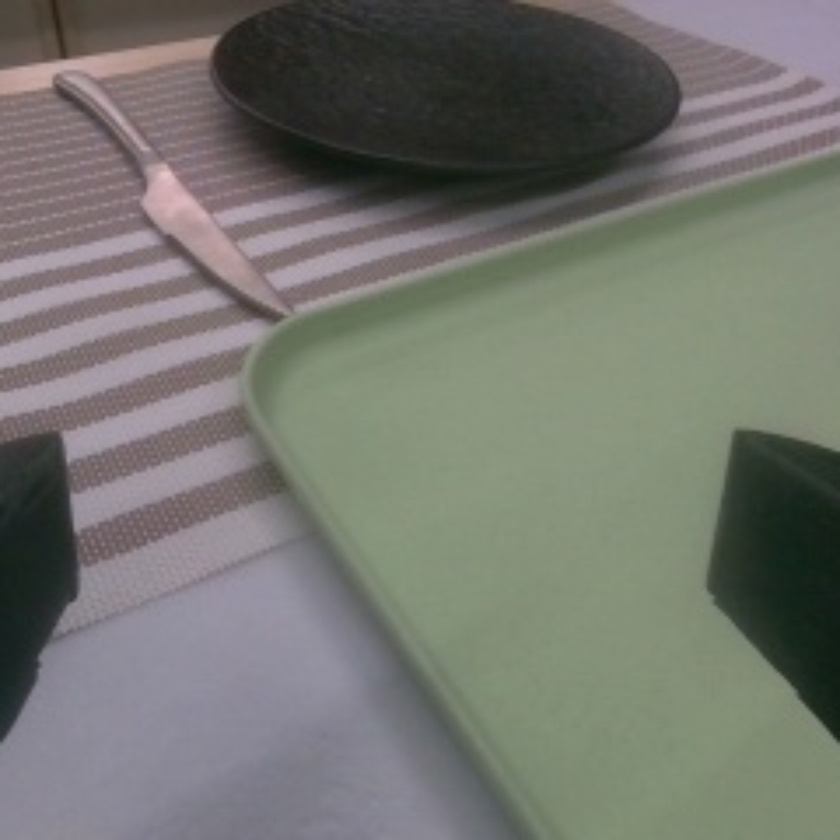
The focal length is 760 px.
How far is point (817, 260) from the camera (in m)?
0.27
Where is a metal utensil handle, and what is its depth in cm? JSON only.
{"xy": [78, 85], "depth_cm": 36.1}
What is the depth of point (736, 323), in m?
0.24
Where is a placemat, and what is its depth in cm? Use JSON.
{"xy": [85, 337], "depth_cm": 22.7}
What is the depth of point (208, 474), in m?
0.19
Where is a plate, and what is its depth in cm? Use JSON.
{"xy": [449, 85], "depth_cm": 35.7}
